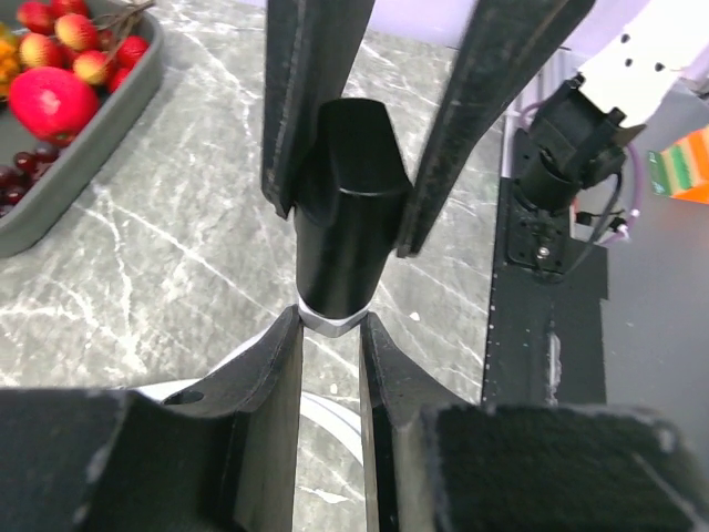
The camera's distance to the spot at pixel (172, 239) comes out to 44.8 cm.
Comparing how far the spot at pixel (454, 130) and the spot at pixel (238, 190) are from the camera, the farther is the spot at pixel (238, 190).
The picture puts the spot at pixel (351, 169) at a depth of 7.7 cm.
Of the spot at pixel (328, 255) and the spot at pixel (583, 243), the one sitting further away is the spot at pixel (583, 243).
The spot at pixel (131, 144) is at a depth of 50.1 cm.
